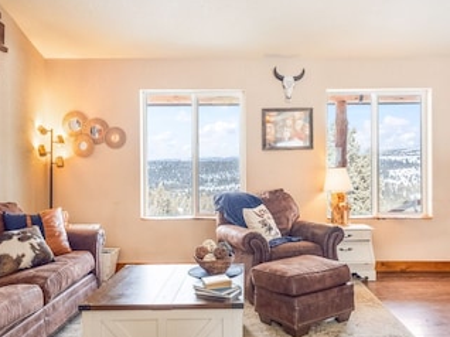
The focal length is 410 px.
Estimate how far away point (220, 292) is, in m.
2.355
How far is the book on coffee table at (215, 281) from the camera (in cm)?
240.8
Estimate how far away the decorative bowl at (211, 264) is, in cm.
272.5
